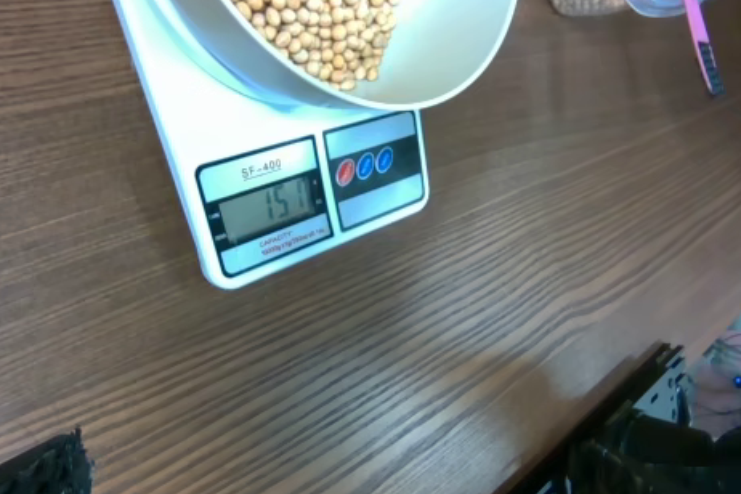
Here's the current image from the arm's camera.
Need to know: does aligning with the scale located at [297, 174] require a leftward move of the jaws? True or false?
True
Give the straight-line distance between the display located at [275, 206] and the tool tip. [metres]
Approximately 0.183 metres
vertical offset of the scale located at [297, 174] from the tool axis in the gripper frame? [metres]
0.005 metres up
